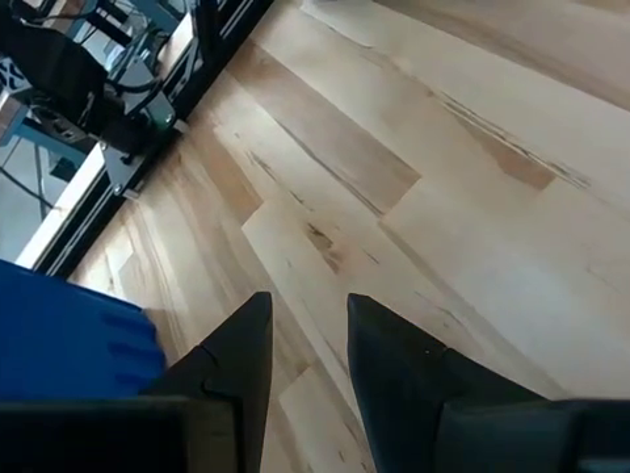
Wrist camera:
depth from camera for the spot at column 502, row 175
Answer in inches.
9.9 inches

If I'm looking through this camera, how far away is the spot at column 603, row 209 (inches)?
8.5 inches

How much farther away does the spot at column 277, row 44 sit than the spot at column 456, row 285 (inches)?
7.1 inches

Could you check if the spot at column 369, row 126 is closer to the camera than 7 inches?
nope

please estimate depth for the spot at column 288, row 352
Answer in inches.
11.7 inches

